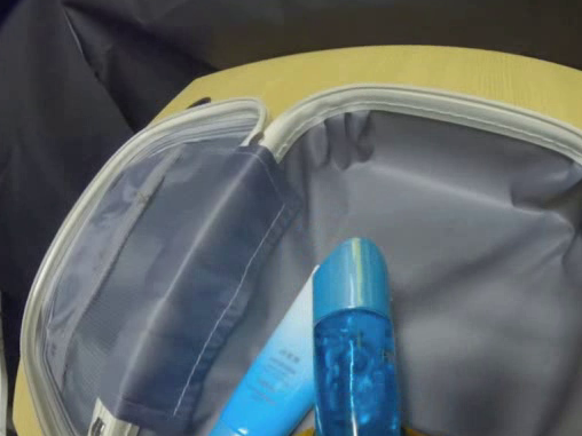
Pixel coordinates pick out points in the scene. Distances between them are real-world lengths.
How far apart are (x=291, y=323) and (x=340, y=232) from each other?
0.078 m

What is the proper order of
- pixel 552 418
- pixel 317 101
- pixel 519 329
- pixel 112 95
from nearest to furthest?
pixel 552 418, pixel 519 329, pixel 317 101, pixel 112 95

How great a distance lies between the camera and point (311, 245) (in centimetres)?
20.5

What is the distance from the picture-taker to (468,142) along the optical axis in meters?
0.183

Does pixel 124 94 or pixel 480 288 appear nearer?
pixel 480 288

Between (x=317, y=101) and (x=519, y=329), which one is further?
(x=317, y=101)

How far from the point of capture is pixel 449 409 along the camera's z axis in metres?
0.131

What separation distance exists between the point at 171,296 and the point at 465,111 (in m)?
0.165

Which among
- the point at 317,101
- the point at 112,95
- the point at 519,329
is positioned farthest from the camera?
the point at 112,95

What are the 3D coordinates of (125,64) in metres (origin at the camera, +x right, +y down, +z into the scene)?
(-0.300, -0.330, 0.579)

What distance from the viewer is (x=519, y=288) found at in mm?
157

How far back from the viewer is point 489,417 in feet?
0.390

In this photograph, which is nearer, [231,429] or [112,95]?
[231,429]

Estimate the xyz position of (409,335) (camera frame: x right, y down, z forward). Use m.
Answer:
(0.057, 0.062, 0.165)

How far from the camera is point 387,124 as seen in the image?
0.208 meters

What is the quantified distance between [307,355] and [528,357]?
0.328 feet

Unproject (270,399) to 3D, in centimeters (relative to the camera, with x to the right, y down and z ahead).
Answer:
(-1.0, 8.0, 13.3)

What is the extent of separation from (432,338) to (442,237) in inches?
2.49

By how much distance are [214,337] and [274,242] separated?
0.061m

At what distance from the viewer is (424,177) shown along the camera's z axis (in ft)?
0.705

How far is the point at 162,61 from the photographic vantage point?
1.938ft

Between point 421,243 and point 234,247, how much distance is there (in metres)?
0.098

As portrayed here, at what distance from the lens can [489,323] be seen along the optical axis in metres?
0.153
